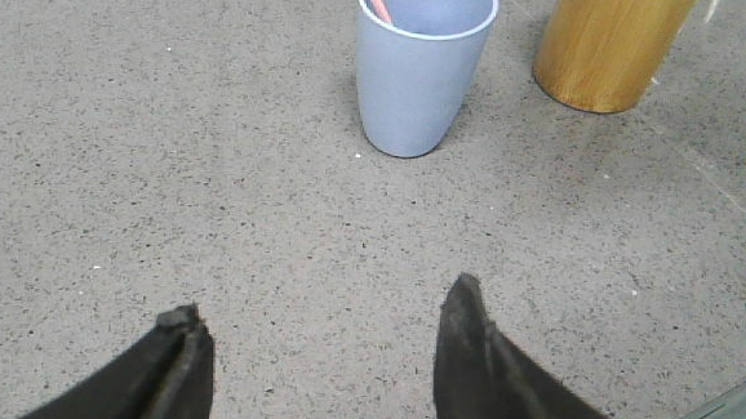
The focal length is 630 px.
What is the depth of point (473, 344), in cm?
10.5
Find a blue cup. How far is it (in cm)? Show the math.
Position in the image: (417, 63)
Edge pixels: (358, 35), (473, 77)
Apparent span = √((473 − 358)² + (77 − 35)²) = 122 px
Actual span ≈ 7.2 cm
Distance from the camera = focal length × actual span ÷ apparent span = 630 × 7.2 ÷ 122 = 37.2 cm
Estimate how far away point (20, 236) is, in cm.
36.8
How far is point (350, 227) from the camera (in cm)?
38.3
